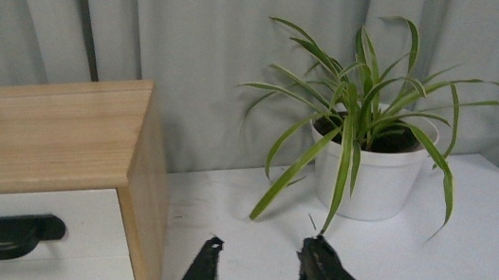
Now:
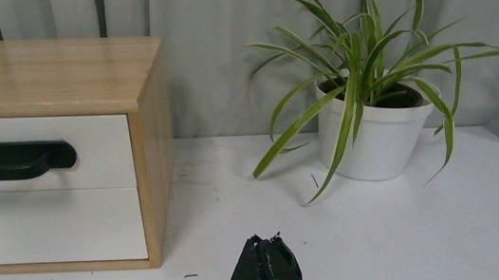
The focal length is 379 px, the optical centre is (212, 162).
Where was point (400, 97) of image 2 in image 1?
[398, 135]
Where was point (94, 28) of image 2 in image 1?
[84, 69]
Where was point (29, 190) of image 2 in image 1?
[18, 260]
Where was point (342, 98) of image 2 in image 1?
[339, 141]
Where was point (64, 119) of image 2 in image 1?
[52, 194]
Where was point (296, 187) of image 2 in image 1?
[293, 229]
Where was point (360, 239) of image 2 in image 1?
out of view
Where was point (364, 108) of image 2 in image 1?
[362, 153]
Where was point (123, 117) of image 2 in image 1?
[113, 191]
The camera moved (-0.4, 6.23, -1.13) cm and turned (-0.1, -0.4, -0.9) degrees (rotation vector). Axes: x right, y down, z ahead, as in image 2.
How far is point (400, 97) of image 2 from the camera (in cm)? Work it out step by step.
Same point in image 1: (398, 135)
Lens distortion: small
Without the rotation = (398, 135) rotated by (0.1, 0.4, 0.9) degrees = (402, 137)
Shift in y = 137 − 97 = 40 px
Pixels from centre = 137 − 162 = -25 px
Depth = (focal length × move down − pixels from centre × move ahead) ÷ shift = (379 × 6.23 − (-25) × (-1.13)) ÷ 40 = (2361.17 − 28.25) ÷ 40 = 2332.92 ÷ 40 = 58.3 cm
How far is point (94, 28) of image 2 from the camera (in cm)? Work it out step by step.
Same point in image 1: (84, 69)
Lens distortion: small
Without the rotation = (84, 69) rotated by (0.1, 0.4, 0.9) degrees = (88, 67)
Shift in y = 67 − 28 = 39 px
Pixels from centre = 67 − 162 = -95 px
Depth = (focal length × move down − pixels from centre × move ahead) ÷ shift = (379 × 6.23 − (-95) × (-1.13)) ÷ 39 = (2361.17 − 107.35) ÷ 39 = 2253.82 ÷ 39 = 57.8 cm
